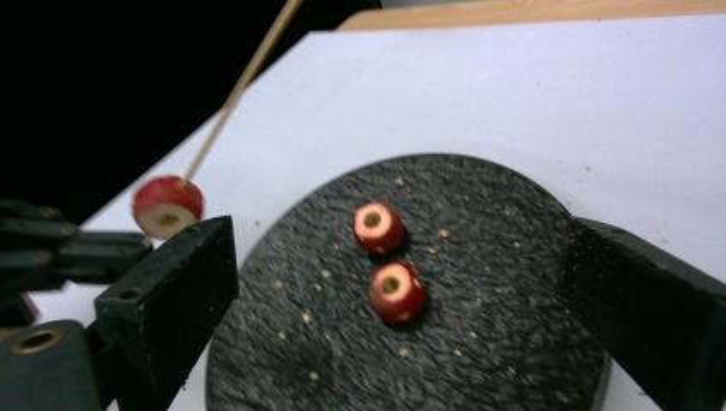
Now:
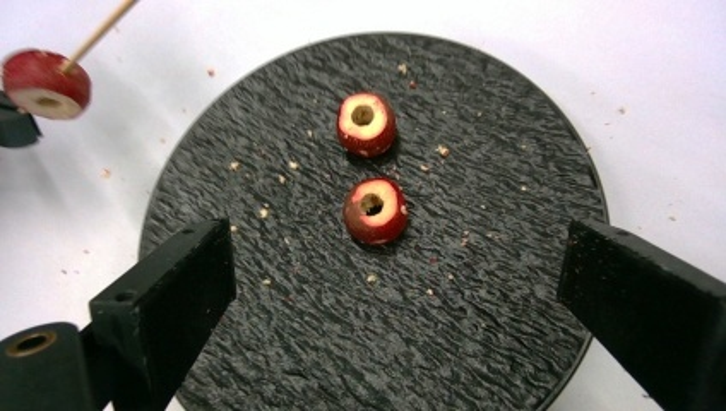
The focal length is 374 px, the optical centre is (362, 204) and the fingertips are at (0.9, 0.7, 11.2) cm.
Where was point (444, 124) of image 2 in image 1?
[441, 213]
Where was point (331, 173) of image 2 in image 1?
[357, 273]
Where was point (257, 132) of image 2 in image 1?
[295, 255]
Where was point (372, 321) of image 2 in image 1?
[411, 391]
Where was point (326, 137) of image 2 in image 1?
[350, 247]
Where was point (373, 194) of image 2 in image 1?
[390, 277]
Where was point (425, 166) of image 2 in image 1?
[433, 249]
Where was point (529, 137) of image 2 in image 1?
[510, 204]
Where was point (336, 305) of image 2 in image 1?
[377, 384]
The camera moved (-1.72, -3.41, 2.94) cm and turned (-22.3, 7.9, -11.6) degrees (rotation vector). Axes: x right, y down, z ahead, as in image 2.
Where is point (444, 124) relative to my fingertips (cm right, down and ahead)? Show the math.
Same point in image 1: (441, 213)
Lens distortion: small
Without the rotation = (441, 213) rotated by (22.3, -7.9, 11.6) degrees = (403, 75)
Shift in y = 75 - 124 = -49 px
Pixels from centre = 75 - 204 = -129 px
Depth = (focal length × move down - pixels from centre × move ahead) / shift = (374 × (-3.41) - (-129) × 2.94) / (-49) = (-1275.34 - (-379.26)) / (-49) = -896.08 / (-49) = 18.3 cm
Right of the camera = (x - centre x) × depth / focal length = (444 - 362) × 18.3 / 374 = 4.0 cm
Down from the camera = (y - centre y) × depth / focal length = (124 - 204) × 18.3 / 374 = -3.9 cm
Offset = (right, down, depth) - fingertips = (4.0, -3.9, 18.3) - (0.9, 0.7, 11.2) = (3.1, -4.6, 7.1) cm
Between the fingers? no
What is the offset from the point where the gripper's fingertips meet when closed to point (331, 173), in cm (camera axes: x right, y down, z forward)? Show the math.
Same point in image 1: (357, 273)
Lens distortion: small
Without the rotation = (357, 273) rotated by (22.3, -7.9, 11.6) degrees = (305, 118)
Shift in y = 118 - 173 = -55 px
Pixels from centre = 118 - 204 = -86 px
Depth = (focal length × move down - pixels from centre × move ahead) / shift = (374 × (-3.41) - (-86) × 2.94) / (-55) = (-1275.34 - (-252.84)) / (-55) = -1022.5 / (-55) = 18.6 cm
Right of the camera = (x - centre x) × depth / focal length = (331 - 362) × 18.6 / 374 = -1.5 cm
Down from the camera = (y - centre y) × depth / focal length = (173 - 204) × 18.6 / 374 = -1.5 cm
Offset = (right, down, depth) - fingertips = (-1.5, -1.5, 18.6) - (0.9, 0.7, 11.2) = (-2.4, -2.2, 7.4) cm
Between the fingers? no
